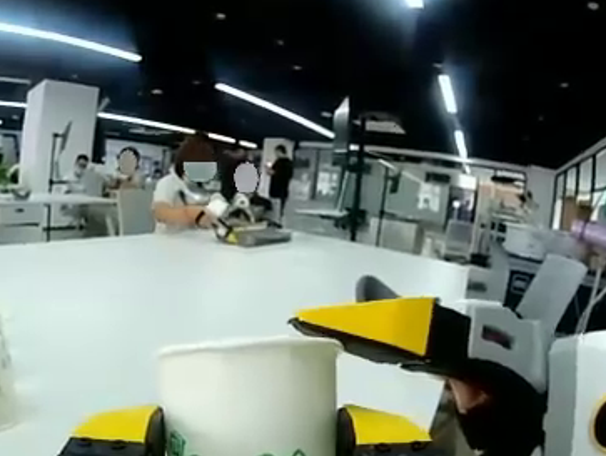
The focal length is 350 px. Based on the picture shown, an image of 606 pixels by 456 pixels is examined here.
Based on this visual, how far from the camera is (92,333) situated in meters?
0.456

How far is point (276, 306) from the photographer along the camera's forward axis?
28.50 inches

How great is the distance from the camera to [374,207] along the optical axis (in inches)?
201.56

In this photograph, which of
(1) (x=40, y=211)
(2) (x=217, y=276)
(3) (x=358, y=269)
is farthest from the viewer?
(1) (x=40, y=211)

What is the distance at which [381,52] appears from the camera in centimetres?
356.4

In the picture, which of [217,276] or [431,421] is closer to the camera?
[431,421]

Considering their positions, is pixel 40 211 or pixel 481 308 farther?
pixel 40 211

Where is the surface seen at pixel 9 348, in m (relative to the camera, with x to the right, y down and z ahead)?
(-0.397, 0.162, 0.338)

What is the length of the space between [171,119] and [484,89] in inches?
177.16

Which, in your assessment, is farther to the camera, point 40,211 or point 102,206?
point 102,206

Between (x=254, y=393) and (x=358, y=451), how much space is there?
0.106ft

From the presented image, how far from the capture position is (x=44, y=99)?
3614 mm

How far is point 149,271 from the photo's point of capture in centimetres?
84.2

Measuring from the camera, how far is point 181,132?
5.046m

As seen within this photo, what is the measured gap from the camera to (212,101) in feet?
16.915

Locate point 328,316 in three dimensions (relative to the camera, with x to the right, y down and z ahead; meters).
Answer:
(0.009, 0.030, 0.119)

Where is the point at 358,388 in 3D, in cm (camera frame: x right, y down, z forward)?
(7.9, 21.3, 43.7)

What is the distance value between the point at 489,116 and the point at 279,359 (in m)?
5.688

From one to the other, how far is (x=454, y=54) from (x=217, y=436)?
160.65 inches

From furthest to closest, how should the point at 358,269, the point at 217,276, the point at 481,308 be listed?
the point at 358,269, the point at 217,276, the point at 481,308

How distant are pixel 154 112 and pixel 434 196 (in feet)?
15.282

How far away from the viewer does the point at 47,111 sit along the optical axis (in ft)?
12.087

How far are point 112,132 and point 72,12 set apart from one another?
237.1cm
